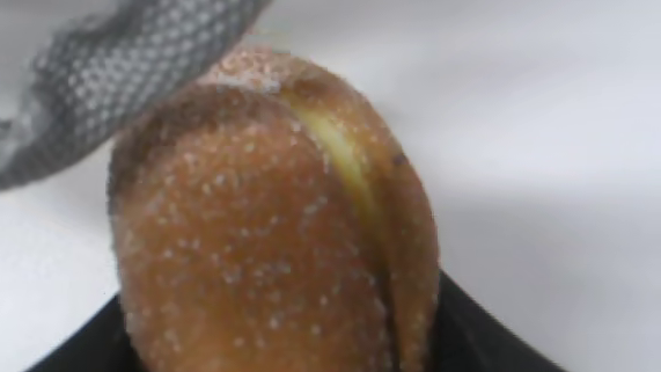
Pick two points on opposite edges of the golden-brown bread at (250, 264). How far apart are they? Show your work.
True size ≈ 5.2 cm
Opposite edges: (118, 264), (437, 264)
Size in the image = 437 − 118 = 319 px
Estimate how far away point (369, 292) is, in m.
0.08
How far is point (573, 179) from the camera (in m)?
0.17
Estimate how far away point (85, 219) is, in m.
0.16
